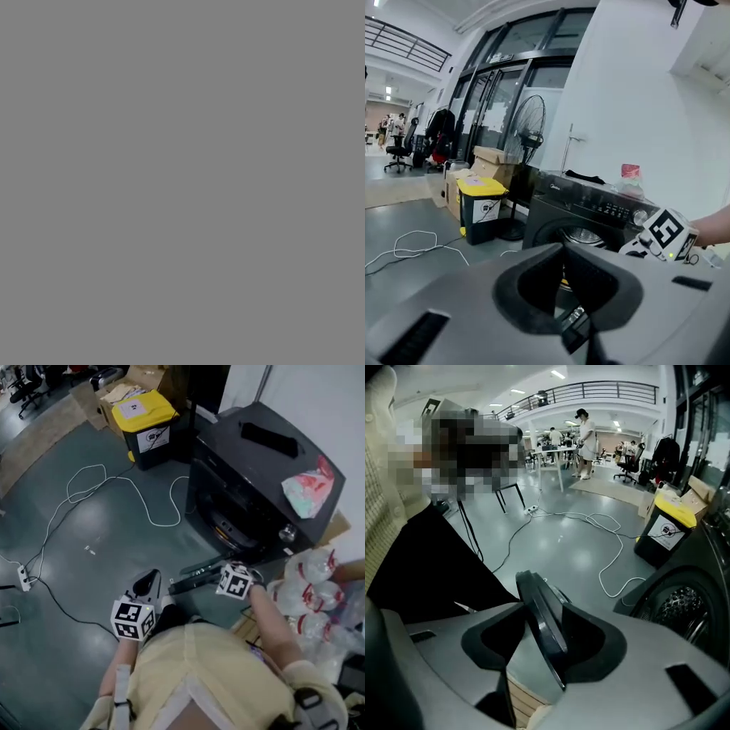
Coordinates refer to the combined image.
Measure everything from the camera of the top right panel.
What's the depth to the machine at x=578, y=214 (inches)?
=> 20.0in.
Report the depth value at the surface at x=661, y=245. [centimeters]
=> 13.8cm.
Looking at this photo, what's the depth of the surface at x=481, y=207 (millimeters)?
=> 953mm.
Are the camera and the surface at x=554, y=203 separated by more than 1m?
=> No.
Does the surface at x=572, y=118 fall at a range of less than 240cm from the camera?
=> Yes.
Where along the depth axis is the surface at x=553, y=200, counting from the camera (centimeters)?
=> 55.1cm.
